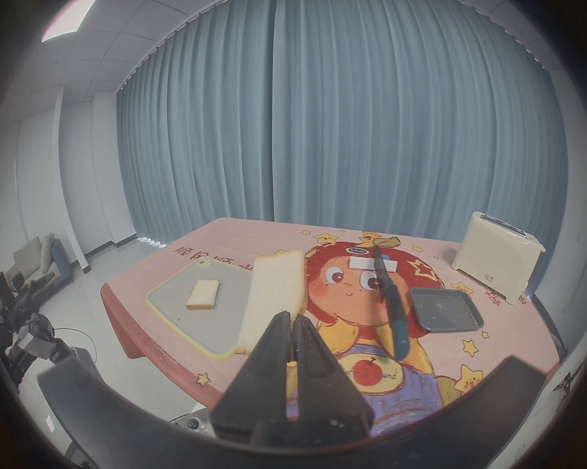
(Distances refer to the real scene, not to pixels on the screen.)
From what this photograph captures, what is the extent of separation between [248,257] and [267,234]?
152 millimetres

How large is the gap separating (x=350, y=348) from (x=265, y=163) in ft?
3.680

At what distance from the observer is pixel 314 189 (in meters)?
1.067

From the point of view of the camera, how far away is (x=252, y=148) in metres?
1.035

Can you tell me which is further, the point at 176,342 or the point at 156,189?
the point at 156,189

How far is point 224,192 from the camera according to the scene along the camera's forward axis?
4.205ft

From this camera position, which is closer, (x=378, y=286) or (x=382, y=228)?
(x=378, y=286)

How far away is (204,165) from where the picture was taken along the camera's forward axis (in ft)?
4.036

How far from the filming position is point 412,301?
0.241 metres

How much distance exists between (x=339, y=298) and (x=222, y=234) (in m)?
0.462

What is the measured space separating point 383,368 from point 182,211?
80.15 inches

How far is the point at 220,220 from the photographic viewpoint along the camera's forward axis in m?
0.700

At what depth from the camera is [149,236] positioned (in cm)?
209.0

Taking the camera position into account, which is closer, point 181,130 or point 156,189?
point 181,130

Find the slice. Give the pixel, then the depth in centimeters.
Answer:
(275, 292), 10.2 centimeters

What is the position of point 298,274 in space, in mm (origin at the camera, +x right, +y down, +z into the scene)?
(3, 27, 106)

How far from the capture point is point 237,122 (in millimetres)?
978

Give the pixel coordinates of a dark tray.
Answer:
[444,309]

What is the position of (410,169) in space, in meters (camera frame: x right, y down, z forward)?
(0.720, -0.405, 0.805)
